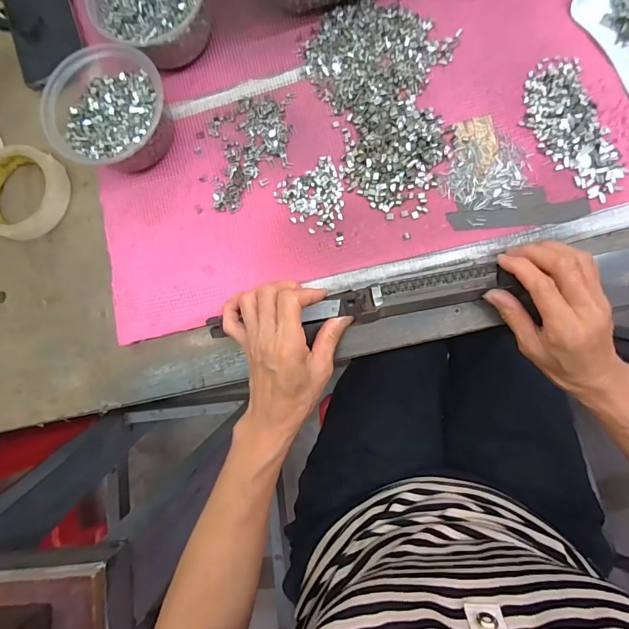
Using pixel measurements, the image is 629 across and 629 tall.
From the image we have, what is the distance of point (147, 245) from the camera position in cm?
39.5

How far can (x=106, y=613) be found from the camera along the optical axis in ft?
1.46

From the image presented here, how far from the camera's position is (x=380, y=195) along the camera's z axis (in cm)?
35.9

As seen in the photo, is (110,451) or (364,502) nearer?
(364,502)

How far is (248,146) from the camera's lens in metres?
0.39

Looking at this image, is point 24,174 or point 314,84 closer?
point 314,84

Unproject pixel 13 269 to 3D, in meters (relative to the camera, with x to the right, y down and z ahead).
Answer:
(-0.325, -0.050, 0.429)

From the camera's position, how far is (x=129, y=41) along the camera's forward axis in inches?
13.91

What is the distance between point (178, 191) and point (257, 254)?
0.11 meters

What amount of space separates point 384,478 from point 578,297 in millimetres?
289

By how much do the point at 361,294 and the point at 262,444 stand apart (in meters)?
0.15

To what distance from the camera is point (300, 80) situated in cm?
38.3

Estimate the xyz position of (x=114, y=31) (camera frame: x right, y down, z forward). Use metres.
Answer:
(-0.189, -0.270, 0.356)

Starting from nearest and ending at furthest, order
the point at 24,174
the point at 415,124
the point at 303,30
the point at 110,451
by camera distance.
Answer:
the point at 415,124, the point at 303,30, the point at 24,174, the point at 110,451

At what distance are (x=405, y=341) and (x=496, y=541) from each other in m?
0.19

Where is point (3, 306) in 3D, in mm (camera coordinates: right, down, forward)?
(-331, -11, 426)

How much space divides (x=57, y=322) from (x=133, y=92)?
24.7cm

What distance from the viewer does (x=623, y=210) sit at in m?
0.33

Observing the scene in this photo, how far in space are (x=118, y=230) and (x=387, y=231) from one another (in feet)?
0.90

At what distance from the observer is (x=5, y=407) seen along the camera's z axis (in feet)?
1.38

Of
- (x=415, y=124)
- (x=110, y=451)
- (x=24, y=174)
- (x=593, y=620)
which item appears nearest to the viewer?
(x=593, y=620)

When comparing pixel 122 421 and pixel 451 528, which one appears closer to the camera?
pixel 451 528

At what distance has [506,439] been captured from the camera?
17.87 inches
